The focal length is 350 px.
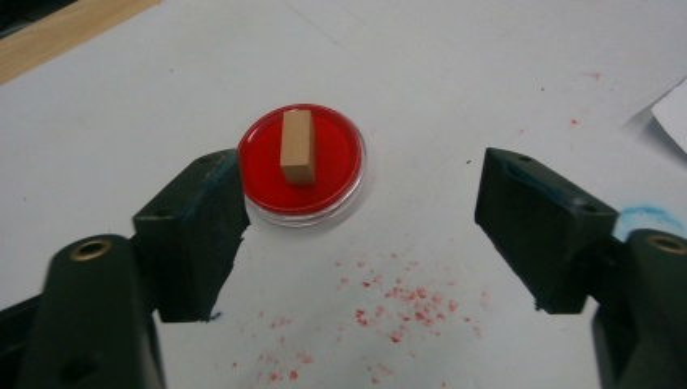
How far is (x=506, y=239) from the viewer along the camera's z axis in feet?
0.32

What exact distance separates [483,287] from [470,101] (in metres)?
0.12

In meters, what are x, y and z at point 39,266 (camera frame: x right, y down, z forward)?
(-0.180, 0.043, 0.207)

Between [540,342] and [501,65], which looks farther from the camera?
[501,65]

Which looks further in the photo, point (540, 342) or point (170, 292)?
point (540, 342)

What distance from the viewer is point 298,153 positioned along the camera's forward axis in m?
0.18

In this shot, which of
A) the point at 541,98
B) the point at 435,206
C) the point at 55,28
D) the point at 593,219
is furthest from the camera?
the point at 55,28

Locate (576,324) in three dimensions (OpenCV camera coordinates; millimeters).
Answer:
(113, 63, 170)

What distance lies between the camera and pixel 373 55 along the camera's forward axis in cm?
25.8

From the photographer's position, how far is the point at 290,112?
19.3 cm

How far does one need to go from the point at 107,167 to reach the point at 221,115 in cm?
8.2

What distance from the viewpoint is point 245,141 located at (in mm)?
215

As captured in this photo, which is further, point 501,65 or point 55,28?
point 55,28

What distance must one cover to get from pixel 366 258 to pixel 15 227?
22.2cm

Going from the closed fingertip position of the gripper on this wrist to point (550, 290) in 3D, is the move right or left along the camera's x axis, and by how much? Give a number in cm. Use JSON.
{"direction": "right", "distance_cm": 4.4}

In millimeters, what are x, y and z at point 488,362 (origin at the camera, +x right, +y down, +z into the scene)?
(69, 79, 166)

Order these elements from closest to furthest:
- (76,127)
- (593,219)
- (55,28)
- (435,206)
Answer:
1. (593,219)
2. (435,206)
3. (76,127)
4. (55,28)

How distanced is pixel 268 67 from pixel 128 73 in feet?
0.36

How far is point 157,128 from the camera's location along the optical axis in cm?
24.5

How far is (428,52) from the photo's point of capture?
10.05 inches

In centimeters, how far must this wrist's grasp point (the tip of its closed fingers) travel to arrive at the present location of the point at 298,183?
9.5

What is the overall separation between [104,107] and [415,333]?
0.26 m

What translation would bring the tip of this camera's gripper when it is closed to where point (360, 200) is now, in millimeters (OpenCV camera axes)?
(5, 8, 101)

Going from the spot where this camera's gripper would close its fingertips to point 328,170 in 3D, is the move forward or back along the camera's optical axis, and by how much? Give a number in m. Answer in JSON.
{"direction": "forward", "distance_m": 0.096}

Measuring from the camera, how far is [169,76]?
10.48 inches

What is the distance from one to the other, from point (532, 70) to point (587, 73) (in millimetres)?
35

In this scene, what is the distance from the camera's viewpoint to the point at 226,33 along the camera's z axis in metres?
0.28
